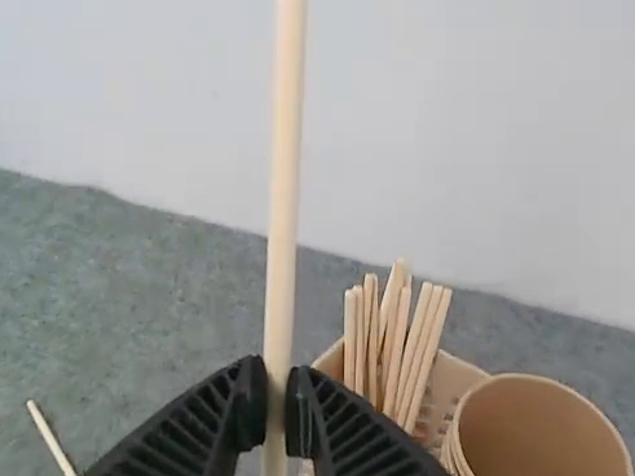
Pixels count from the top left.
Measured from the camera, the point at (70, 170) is 23.6 in away.
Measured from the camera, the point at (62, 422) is 16.4 in away.
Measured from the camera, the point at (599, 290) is 20.9 in away.
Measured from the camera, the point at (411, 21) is 16.7 in away.
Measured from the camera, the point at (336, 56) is 17.9 in away.
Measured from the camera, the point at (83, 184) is 23.9 in away.
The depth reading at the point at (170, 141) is 21.5 in.
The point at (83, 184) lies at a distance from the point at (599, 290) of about 20.3 in.
